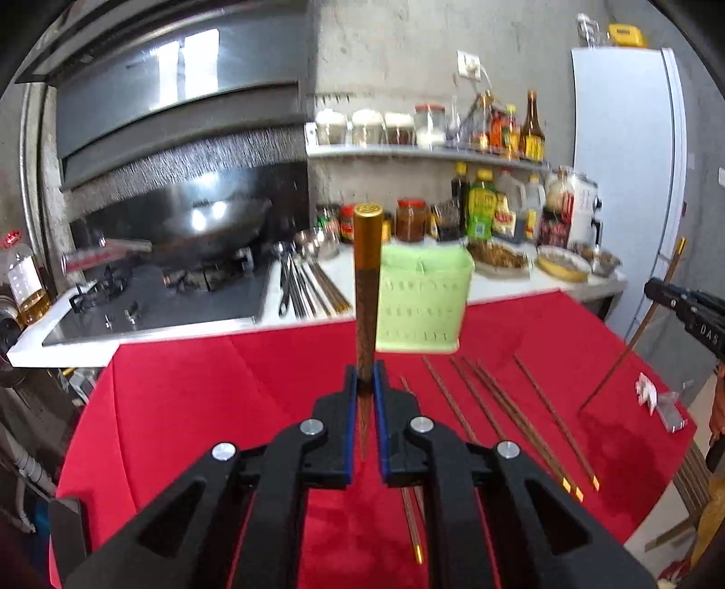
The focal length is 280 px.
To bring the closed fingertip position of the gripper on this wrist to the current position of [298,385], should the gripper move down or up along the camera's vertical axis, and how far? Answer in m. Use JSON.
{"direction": "down", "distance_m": 0.071}

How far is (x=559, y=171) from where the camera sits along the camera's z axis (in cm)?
66.3

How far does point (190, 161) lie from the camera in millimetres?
624

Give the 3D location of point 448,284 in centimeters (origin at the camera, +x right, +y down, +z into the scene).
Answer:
(11.4, -2.7, 35.2)

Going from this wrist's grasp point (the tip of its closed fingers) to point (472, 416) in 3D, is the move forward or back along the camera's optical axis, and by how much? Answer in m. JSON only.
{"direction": "forward", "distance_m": 0.172}

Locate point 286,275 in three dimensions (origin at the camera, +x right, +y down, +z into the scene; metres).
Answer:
(-0.178, -0.071, 0.639)

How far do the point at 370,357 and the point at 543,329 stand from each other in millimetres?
475

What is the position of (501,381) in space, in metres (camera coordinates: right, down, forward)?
(0.196, 0.106, 0.346)

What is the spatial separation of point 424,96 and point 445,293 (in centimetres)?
69.3

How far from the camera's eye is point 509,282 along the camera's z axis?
0.607m

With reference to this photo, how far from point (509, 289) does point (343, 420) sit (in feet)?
1.978

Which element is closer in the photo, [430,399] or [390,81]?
[430,399]

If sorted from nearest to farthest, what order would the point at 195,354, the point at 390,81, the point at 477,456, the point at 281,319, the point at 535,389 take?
the point at 477,456
the point at 535,389
the point at 195,354
the point at 281,319
the point at 390,81

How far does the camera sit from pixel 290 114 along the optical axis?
60.0 centimetres

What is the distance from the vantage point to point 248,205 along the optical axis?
0.682 m

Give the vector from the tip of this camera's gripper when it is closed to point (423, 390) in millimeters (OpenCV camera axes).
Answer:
(80, 75, 212)

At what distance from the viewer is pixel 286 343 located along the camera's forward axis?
1.398ft

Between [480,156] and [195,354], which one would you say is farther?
[480,156]

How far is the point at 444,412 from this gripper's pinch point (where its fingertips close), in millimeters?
228

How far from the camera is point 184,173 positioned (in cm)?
63.7

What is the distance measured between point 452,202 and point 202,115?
79.3 centimetres

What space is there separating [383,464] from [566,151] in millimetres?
1324

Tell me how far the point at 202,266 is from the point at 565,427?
0.697 meters

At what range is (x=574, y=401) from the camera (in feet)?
0.967

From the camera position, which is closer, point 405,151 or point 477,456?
point 477,456

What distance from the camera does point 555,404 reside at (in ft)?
0.976

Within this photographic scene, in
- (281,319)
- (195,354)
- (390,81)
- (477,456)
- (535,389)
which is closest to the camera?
(477,456)
